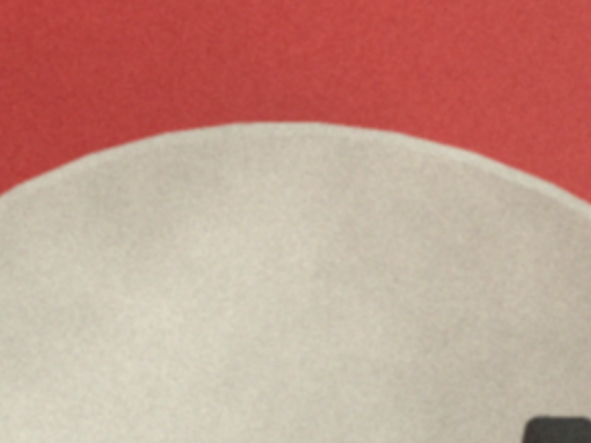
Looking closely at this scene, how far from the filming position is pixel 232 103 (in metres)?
0.256

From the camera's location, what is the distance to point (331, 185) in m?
0.191

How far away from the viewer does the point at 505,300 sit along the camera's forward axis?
190 millimetres

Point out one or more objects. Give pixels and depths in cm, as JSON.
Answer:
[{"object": "bowl", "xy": [263, 439], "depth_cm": 19.4}]

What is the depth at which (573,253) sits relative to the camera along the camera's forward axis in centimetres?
18.2

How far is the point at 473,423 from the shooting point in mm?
193

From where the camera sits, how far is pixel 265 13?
0.912 feet

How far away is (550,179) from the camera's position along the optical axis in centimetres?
24.7
